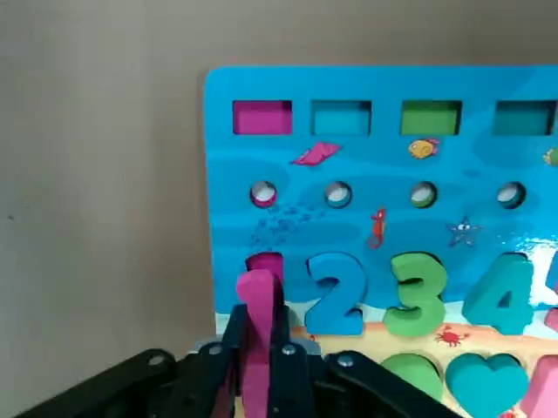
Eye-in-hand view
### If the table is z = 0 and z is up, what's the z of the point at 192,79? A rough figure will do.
It's 0 millimeters up.

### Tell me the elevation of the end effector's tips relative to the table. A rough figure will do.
I'd estimate 19 millimeters.

